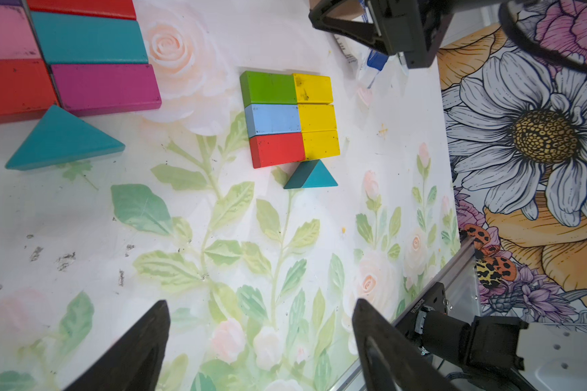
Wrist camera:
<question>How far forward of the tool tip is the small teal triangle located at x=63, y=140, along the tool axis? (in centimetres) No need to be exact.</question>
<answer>7 centimetres</answer>
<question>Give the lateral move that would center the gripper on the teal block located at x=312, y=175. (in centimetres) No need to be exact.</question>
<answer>5 centimetres right</answer>
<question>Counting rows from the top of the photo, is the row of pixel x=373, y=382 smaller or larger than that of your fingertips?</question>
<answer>Larger</answer>
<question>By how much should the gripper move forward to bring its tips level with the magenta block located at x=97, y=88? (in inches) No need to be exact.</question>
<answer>4 inches</answer>
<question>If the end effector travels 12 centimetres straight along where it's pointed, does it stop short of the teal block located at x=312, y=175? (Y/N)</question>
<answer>Y</answer>
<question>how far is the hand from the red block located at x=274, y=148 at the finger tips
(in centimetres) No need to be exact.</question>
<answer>16 centimetres</answer>
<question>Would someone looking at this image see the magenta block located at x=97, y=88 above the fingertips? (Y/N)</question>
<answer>Y</answer>
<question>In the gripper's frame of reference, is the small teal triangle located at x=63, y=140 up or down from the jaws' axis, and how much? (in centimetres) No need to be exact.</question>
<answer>5 centimetres up</answer>
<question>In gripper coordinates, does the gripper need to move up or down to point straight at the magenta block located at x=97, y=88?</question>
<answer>Up</answer>
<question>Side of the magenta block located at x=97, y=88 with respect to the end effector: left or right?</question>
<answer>Left</answer>
